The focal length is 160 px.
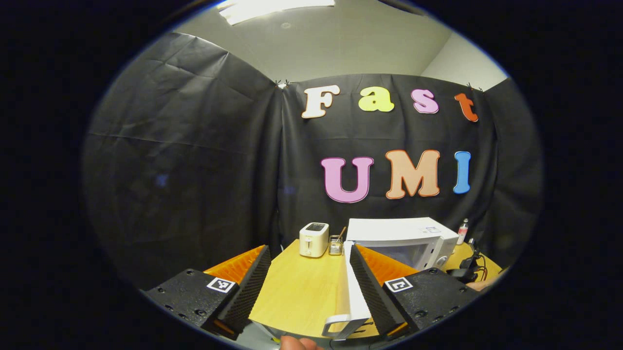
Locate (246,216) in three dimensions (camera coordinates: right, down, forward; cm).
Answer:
(-32.5, 21.9, 71.9)

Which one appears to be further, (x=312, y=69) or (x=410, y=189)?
(x=312, y=69)

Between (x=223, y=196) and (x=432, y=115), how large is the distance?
4.300ft

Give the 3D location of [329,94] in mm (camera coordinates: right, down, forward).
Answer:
(130, -674, 949)

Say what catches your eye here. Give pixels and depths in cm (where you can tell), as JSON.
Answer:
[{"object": "white toaster", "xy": [313, 239], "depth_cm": 66.4}, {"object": "small wire holder", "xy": [335, 245]}, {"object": "microwave", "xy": [404, 237], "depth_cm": 39.7}, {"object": "open door", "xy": [351, 287]}]

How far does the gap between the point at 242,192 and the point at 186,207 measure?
0.311 metres

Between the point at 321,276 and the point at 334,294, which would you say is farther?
the point at 321,276

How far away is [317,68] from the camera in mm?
1091

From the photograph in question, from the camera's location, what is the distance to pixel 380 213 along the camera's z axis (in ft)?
2.690

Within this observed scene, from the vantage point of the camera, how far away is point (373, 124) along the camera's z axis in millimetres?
850

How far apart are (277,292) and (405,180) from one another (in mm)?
881

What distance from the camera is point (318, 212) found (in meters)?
0.948

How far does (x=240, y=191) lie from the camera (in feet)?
2.323

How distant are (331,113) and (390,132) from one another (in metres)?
0.405

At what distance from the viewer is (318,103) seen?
97.3 centimetres

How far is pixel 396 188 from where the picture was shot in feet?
2.610

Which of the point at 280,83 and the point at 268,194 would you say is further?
the point at 280,83

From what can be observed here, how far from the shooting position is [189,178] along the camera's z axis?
1.512ft
